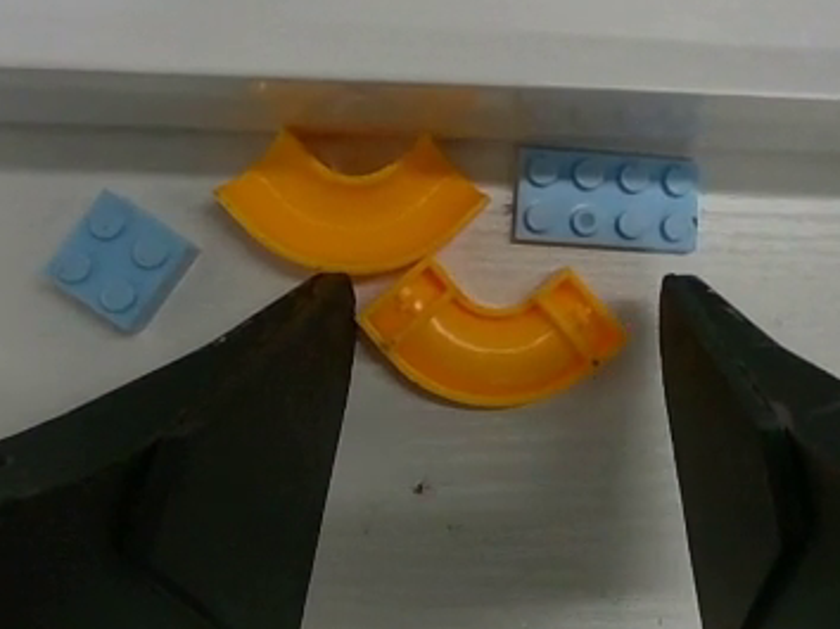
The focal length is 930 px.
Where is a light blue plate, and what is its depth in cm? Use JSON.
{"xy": [608, 200], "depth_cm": 16.0}
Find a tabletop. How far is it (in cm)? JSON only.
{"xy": [501, 563], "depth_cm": 15.2}
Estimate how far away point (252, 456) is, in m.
0.10
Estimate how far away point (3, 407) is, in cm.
14.4
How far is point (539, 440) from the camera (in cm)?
15.6
